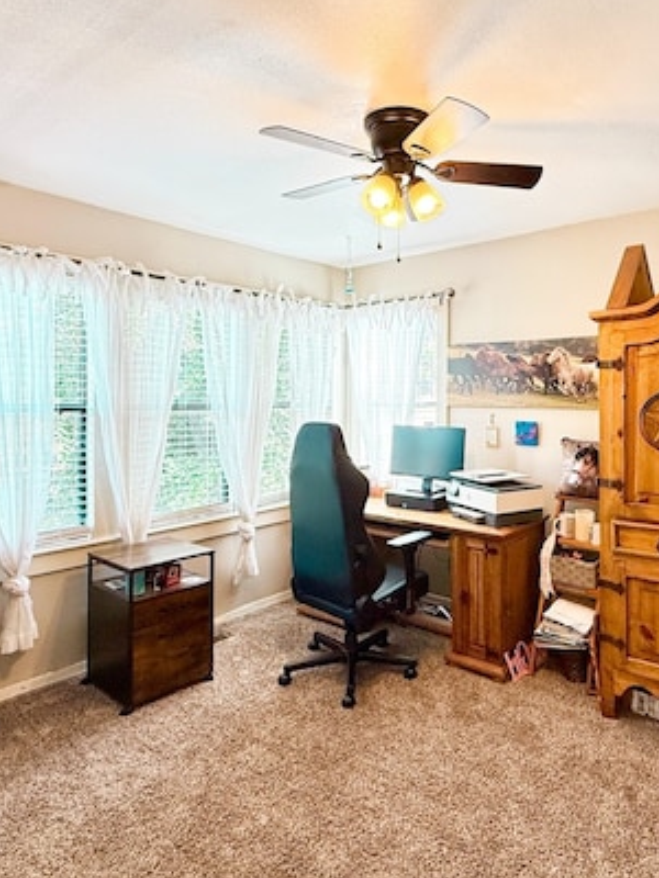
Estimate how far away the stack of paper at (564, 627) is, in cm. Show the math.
Edges: (537, 624), (594, 624)
True size ≈ 28.3 cm
Size in pixels = 594 − 537 = 57 px
Focal length ≈ 600 px
Depth = focal length × true size / size in pixels = 600 × 28.3 / 57 = 297.9 cm
